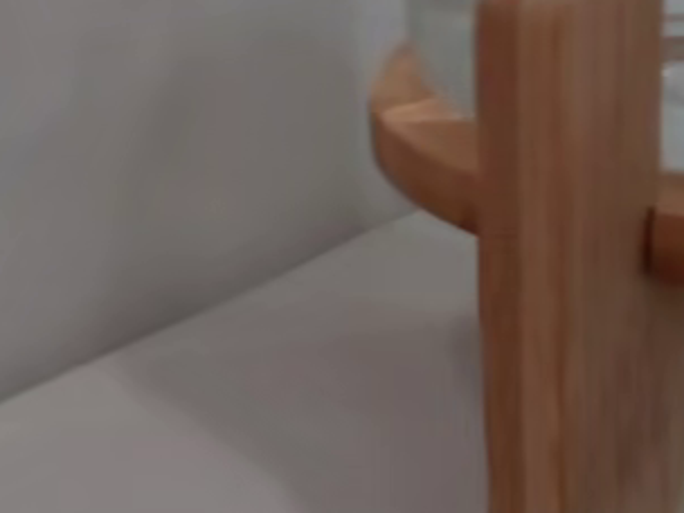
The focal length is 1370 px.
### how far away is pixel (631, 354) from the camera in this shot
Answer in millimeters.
Looks like 218mm.

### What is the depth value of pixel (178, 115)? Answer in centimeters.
Maybe 40.4cm.

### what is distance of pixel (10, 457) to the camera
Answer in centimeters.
Close to 35.1cm.

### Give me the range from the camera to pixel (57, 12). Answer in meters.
Roughly 0.365m.

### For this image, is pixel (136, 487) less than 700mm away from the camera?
yes

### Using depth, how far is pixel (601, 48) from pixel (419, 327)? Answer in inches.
Around 8.6in, point to point.

